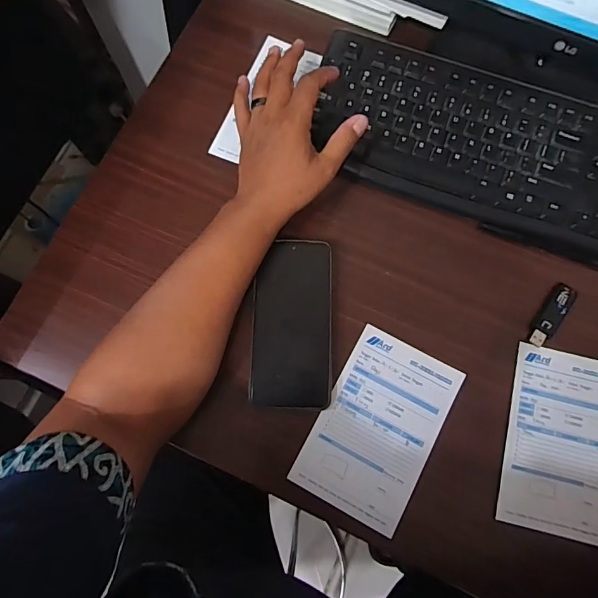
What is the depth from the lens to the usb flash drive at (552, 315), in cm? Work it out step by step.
Edges: (568, 285), (532, 344)
Physical size across the view ≈ 6.8 cm
Size in the image = sqrt((568 - 532)^2 + (344 - 285)^2) = 69 px
Focal length ≈ 420 px
Distance from the camera = focal length * physical size / size in the image = 420 * 6.8 / 69 = 41.4 cm
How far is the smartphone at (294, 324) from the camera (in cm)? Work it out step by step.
Edges: (297, 239), (289, 408)
Physical size across the view ≈ 16.5 cm
Size in the image = sqrt((297 - 289)^2 + (408 - 239)^2) = 169 px
Distance from the camera = focal length * physical size / size in the image = 420 * 16.5 / 169 = 41.0 cm
